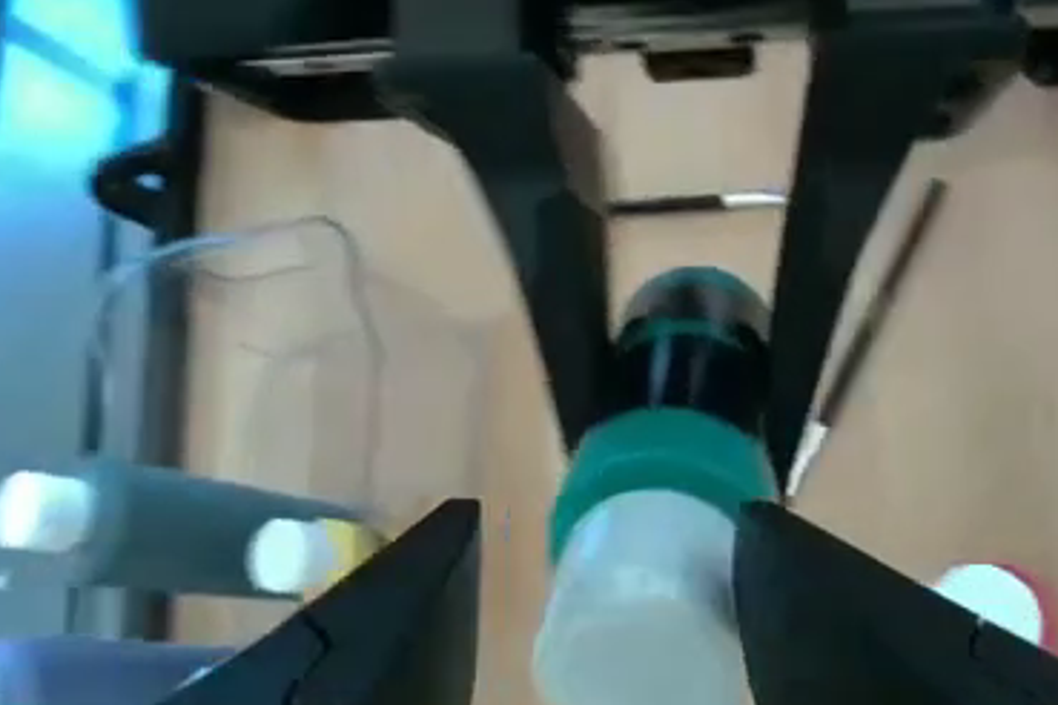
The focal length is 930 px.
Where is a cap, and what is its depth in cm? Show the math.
Pixel: (41, 511)
Opposite edges: (43, 474), (43, 551)
Size in the image = 551 - 474 = 77 px
Real size ~ 2.8 cm
Distance = focal length * real size / size in the image = 930 * 2.8 / 77 = 33.8 cm
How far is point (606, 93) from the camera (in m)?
0.452
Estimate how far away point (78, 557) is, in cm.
34.1
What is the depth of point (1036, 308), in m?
0.331
